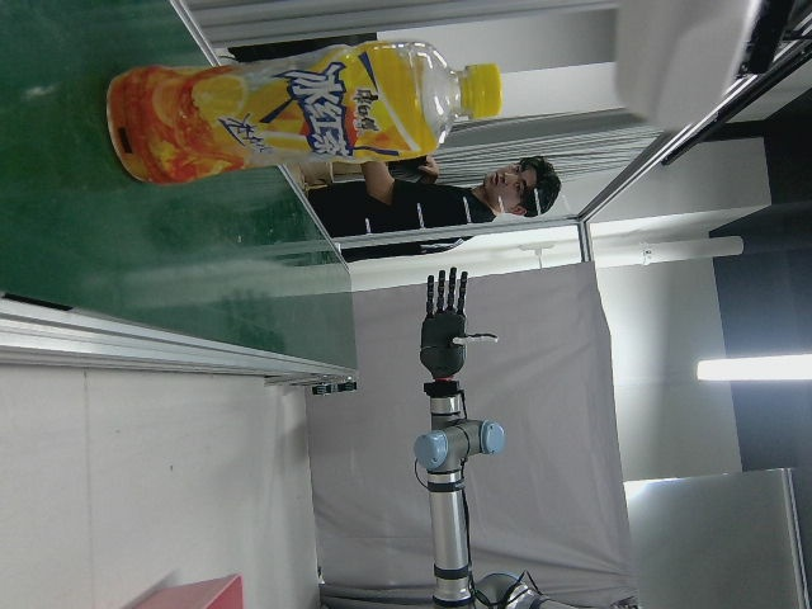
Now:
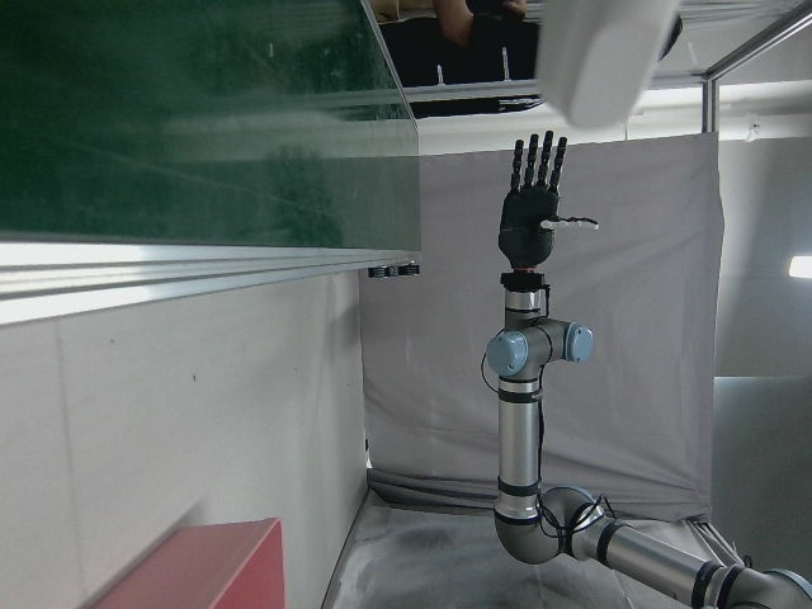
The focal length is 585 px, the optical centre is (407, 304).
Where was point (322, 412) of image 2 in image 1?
[274, 518]
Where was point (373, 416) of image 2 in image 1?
[323, 530]
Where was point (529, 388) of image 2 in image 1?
[452, 478]
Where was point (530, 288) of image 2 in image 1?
[449, 394]
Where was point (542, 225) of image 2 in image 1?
[454, 341]
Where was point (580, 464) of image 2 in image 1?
[516, 559]
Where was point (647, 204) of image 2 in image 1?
[545, 321]
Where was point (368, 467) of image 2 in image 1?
[320, 582]
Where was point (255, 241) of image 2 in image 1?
[233, 341]
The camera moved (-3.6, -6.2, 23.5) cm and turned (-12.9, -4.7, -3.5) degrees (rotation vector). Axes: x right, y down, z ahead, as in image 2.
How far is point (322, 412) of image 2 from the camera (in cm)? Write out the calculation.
Same point in image 1: (274, 518)
Lens distortion: small
With the camera's turn undone = (274, 518) rotated by (12.9, 4.7, 3.5) degrees = (321, 369)
Parallax in y = 369 - 412 = -43 px
Pixels from centre = 369 - 304 = 65 px
Depth = (focal length * move down - pixels from centre * move ahead) / parallax = (585 * (-6.2) - 65 * 23.5) / (-43) = (-3627 - 1527.5) / (-43) = -5154.5 / (-43) = 119.9 cm
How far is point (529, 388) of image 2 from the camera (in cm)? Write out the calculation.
Same point in image 1: (452, 478)
Lens distortion: small
With the camera's turn undone = (452, 478) rotated by (12.9, 4.7, 3.5) degrees = (492, 346)
Parallax in y = 346 - 388 = -42 px
Pixels from centre = 346 - 304 = 42 px
Depth = (focal length * move down - pixels from centre * move ahead) / parallax = (585 * (-6.2) - 42 * 23.5) / (-42) = (-3627 - 987) / (-42) = -4614 / (-42) = 109.9 cm
